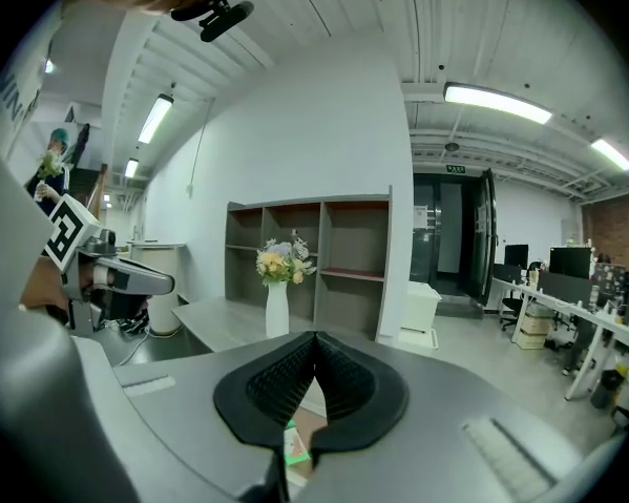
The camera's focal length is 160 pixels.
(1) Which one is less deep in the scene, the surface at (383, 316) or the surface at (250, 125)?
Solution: The surface at (383, 316).
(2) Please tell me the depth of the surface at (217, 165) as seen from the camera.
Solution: Around 111 centimeters.
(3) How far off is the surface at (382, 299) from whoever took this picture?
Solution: Around 50 centimeters.
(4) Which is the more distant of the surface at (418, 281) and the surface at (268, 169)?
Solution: The surface at (418, 281).
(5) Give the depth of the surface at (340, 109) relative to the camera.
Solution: Around 66 centimeters.
